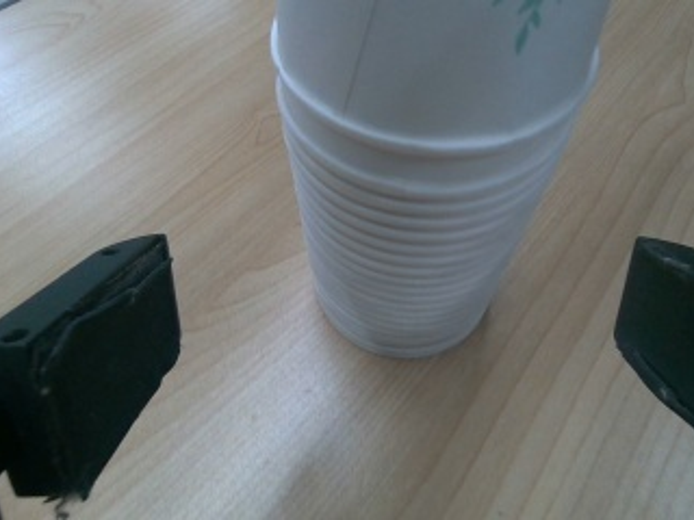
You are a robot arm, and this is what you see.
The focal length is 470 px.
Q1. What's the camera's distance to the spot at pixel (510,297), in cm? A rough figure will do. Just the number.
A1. 19

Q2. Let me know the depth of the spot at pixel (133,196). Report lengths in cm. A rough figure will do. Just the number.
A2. 22

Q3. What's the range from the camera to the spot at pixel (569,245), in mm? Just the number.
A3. 201

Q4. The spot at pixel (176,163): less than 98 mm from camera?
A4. no

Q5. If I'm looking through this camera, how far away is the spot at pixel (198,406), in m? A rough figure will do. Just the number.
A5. 0.17

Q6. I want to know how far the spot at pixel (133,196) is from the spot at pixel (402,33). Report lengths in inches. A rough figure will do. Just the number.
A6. 7

